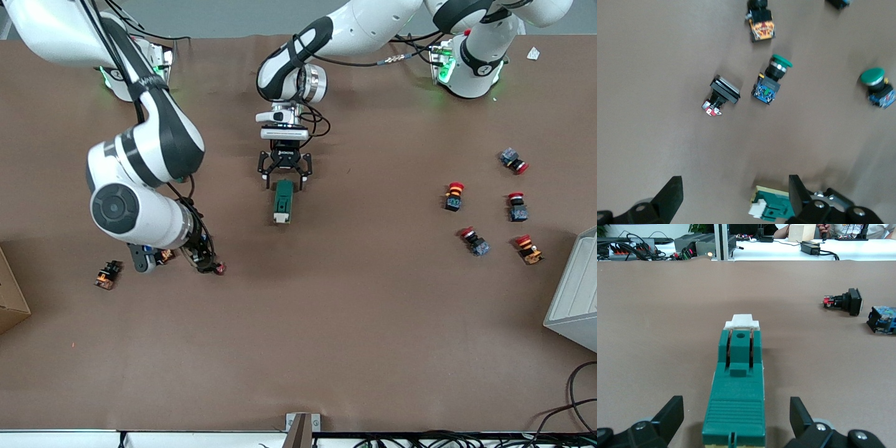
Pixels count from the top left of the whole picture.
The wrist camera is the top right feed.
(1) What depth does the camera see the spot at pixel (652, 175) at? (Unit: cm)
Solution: 33.8 centimetres
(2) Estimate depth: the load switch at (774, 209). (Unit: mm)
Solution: 351 millimetres
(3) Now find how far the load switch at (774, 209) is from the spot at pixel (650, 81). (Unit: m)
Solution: 0.325 metres
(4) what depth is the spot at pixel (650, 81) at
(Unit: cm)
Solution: 29.1 centimetres
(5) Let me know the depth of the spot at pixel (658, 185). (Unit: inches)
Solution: 13.6 inches
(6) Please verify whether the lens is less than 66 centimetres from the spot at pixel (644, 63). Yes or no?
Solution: yes
